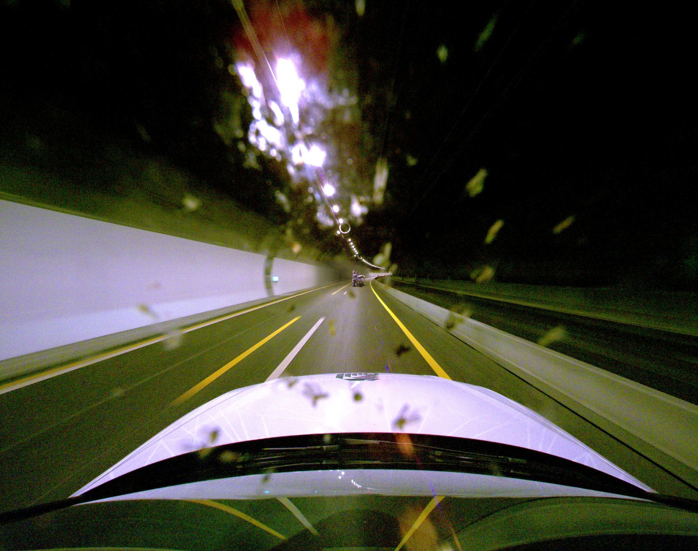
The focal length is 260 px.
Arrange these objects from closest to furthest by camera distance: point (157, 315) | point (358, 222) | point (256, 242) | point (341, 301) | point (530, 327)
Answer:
1. point (530, 327)
2. point (157, 315)
3. point (341, 301)
4. point (256, 242)
5. point (358, 222)

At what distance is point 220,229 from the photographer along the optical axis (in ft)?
39.7

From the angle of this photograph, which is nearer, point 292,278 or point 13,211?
point 13,211

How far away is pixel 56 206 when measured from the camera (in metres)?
5.81

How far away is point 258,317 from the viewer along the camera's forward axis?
9605mm

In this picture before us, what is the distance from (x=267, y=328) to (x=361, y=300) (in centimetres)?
880

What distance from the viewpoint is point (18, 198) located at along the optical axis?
511cm

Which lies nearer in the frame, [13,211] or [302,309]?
[13,211]

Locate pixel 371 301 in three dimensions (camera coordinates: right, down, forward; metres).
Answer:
(1.02, 1.54, 15.03)

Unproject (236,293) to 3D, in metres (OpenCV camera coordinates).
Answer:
(-6.53, 1.09, 14.53)

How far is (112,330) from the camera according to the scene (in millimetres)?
7102

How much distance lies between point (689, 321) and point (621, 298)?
2634 mm

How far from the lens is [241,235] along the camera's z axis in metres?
14.3

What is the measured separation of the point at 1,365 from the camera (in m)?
4.47

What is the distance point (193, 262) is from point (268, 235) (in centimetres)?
697

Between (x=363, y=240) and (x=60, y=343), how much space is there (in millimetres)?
45911

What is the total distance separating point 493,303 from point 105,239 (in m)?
15.0

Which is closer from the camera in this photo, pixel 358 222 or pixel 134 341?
pixel 134 341

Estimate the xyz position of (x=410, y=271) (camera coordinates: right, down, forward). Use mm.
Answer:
(12134, -542, 55873)

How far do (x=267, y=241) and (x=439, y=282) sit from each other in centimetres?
2224

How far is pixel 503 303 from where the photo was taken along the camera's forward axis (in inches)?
517

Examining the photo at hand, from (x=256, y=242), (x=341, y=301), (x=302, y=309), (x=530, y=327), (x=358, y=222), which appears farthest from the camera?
(x=358, y=222)

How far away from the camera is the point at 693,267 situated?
25.4 ft
